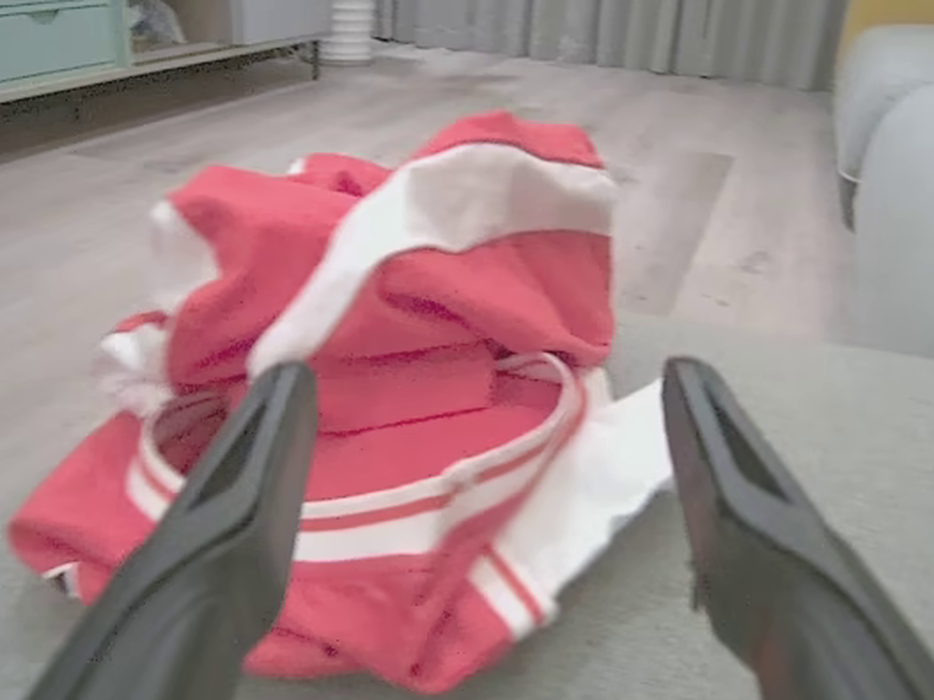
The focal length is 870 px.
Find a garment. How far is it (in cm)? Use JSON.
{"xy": [417, 273], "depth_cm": 24.8}
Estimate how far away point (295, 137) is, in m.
2.247
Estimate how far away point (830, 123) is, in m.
2.827
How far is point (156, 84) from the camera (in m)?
2.793
